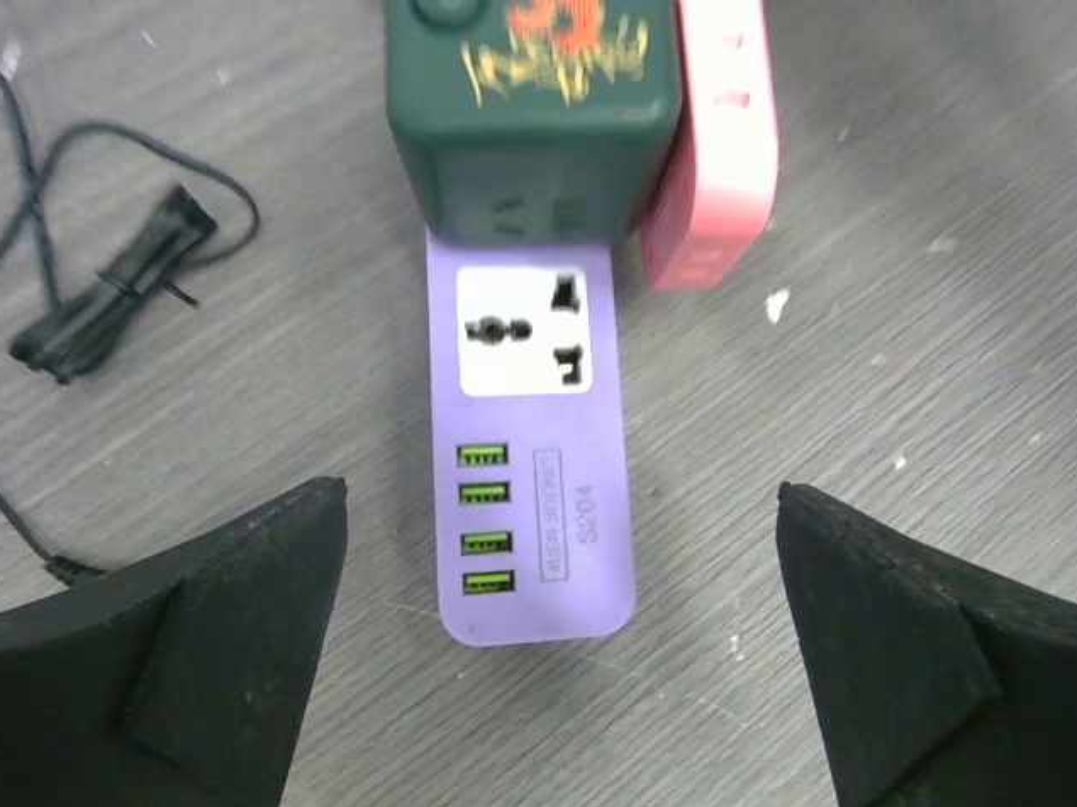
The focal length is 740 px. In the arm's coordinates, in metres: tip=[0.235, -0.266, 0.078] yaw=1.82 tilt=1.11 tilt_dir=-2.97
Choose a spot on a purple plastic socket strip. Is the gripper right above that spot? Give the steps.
Purple plastic socket strip: at (538, 562)
Where the gripper would land: (542, 514)
Offset right in the picture ≈ -0.001 m
Offset up in the picture ≈ -0.012 m
Picture right, in the arm's axes = (cos(yaw), sin(yaw)) = (cos(1.82), sin(1.82)) = (-0.247, 0.969)
Picture up, in the arm's axes = (-sin(yaw), cos(yaw)) = (-0.969, -0.247)
Move = offset right × picture right + offset up × picture up = -0.001 × (-0.247, 0.969) + (-0.012) × (-0.969, -0.247) = (0.012, 0.002) m
Target = tip + move = (0.235, -0.266) + (0.012, 0.002) = (0.247, -0.264) m
Distance to move = √(0.012² + 0.002²) = 0.012 m
Lined up (within 0.02 m)? 0.012 < 0.02, so yes
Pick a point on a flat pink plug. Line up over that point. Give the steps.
Flat pink plug: at (719, 153)
Where the gripper would land: (542, 514)
Offset right in the picture ≈ 0.028 m
Offset up in the picture ≈ 0.064 m
Picture right, in the arm's axes = (cos(yaw), sin(yaw)) = (cos(1.82), sin(1.82)) = (-0.247, 0.969)
Picture up, in the arm's axes = (-sin(yaw), cos(yaw)) = (-0.969, -0.247)
Move = offset right × picture right + offset up × picture up = 0.028 × (-0.247, 0.969) + 0.064 × (-0.969, -0.247) = (-0.069, 0.011) m
Target = tip + move = (0.235, -0.266) + (-0.069, 0.011) = (0.166, -0.255) m
Distance to move = √((-0.069)² + 0.011²) = 0.070 m
Lined up before the move (within 0.02 m)? 0.070 ≥ 0.02, so no
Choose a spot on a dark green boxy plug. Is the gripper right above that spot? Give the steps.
Dark green boxy plug: at (533, 102)
Where the gripper would land: (542, 514)
Offset right in the picture ≈ -0.009 m
Offset up in the picture ≈ 0.069 m
Picture right, in the arm's axes = (cos(yaw), sin(yaw)) = (cos(1.82), sin(1.82)) = (-0.247, 0.969)
Picture up, in the arm's axes = (-sin(yaw), cos(yaw)) = (-0.969, -0.247)
Move = offset right × picture right + offset up × picture up = -0.009 × (-0.247, 0.969) + 0.069 × (-0.969, -0.247) = (-0.065, -0.026) m
Target = tip + move = (0.235, -0.266) + (-0.065, -0.026) = (0.170, -0.292) m
Distance to move = √((-0.065)² + (-0.026)²) = 0.070 m
Lined up (within 0.02 m)? 0.070 ≥ 0.02, so no
